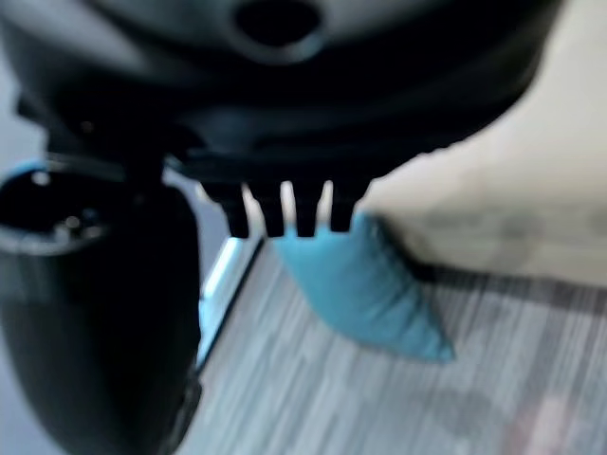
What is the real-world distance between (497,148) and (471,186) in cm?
4.7

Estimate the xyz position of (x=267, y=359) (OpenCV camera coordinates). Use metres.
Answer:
(-0.130, 0.461, 1.079)

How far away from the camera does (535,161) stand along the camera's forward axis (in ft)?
0.90

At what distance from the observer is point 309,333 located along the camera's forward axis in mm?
969

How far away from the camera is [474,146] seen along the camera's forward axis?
0.33m

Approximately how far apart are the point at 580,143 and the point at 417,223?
0.22 meters

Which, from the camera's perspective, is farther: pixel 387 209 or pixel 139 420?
pixel 387 209

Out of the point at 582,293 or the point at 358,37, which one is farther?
the point at 582,293

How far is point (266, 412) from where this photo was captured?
3.322ft

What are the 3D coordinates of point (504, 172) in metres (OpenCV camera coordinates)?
(0.212, -0.068, 0.301)

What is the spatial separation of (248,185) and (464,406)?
2.245 feet

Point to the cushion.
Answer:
(359,285)

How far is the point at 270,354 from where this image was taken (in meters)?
1.07

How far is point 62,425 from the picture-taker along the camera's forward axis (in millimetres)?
67

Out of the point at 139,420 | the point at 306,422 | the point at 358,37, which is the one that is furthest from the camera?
the point at 306,422

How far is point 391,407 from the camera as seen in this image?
69.0cm

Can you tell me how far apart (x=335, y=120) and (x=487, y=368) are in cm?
68.0

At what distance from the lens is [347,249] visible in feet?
1.71
